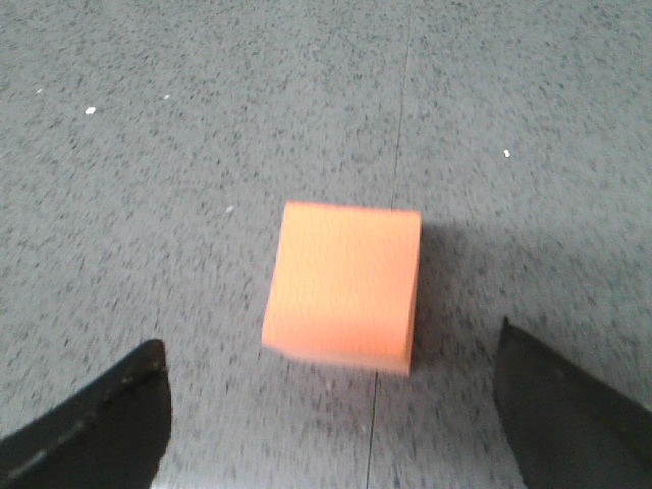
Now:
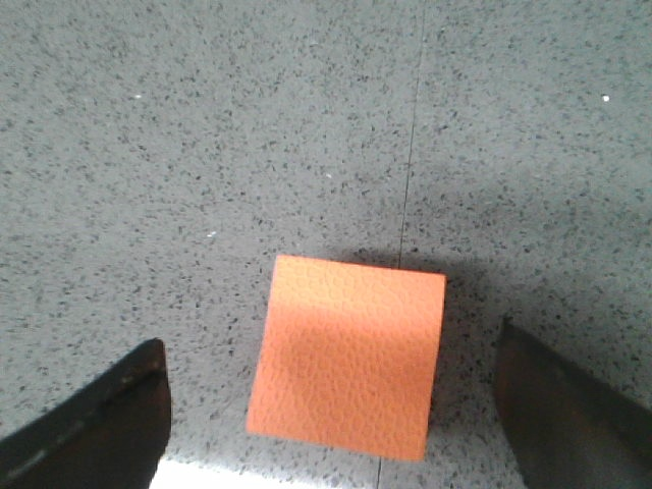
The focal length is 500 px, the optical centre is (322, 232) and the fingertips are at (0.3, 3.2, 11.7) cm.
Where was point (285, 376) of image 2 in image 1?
[293, 294]
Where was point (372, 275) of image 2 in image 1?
[362, 216]
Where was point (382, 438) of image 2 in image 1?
[371, 343]
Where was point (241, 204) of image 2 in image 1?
[255, 183]
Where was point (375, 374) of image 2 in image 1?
[365, 291]
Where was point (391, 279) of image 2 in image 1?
[378, 219]
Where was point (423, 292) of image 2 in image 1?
[403, 227]
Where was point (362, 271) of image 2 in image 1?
[354, 213]
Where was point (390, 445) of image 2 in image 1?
[378, 348]
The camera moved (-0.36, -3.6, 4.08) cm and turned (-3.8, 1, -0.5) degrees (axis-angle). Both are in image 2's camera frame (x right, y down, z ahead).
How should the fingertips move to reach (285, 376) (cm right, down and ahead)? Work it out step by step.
In image 1: (293, 294)
Lens distortion: small
Without the rotation = (293, 294) rotated by (3.8, -1, 0.5) degrees = (284, 260)
Disparity in y = 260 - 376 = -116 px
Pixels from centre = 260 - 232 = 28 px
Depth = (focal length * move down - pixels from centre * move ahead) / disparity = (500 * (-3.6) - 28 * 4.08) / (-116) = (-1800 - 114.24) / (-116) = -1914.24 / (-116) = 16.5 cm
Right of the camera = (x - centre x) * depth / focal length = (285 - 322) * 16.5 / 500 = -1.2 cm
Down from the camera = (y - centre y) * depth / focal length = (376 - 232) * 16.5 / 500 = 4.8 cm
Offset = (right, down, depth) - fingertips = (-1.2, 4.8, 16.5) - (0.3, 3.2, 11.7) = (-1.5, 1.6, 4.8) cm
Would closing now pinch that exact spot? no
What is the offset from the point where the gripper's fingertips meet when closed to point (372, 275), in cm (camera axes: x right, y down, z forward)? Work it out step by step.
In image 1: (362, 216)
Lens distortion: small
Without the rotation = (362, 216) rotated by (3.8, -1, 0.5) degrees = (354, 183)
Disparity in y = 183 - 275 = -92 px
Pixels from centre = 183 - 232 = -49 px
Depth = (focal length * move down - pixels from centre * move ahead) / disparity = (500 * (-3.6) - (-49) * 4.08) / (-92) = (-1800 - (-199.92)) / (-92) = -1600.08 / (-92) = 17.4 cm
Right of the camera = (x - centre x) * depth / focal length = (372 - 322) * 17.4 / 500 = 1.7 cm
Down from the camera = (y - centre y) * depth / focal length = (275 - 232) * 17.4 / 500 = 1.5 cm
Offset = (right, down, depth) - fingertips = (1.7, 1.5, 17.4) - (0.3, 3.2, 11.7) = (1.4, -1.7, 5.7) cm
Would closing now pinch that exact spot? no
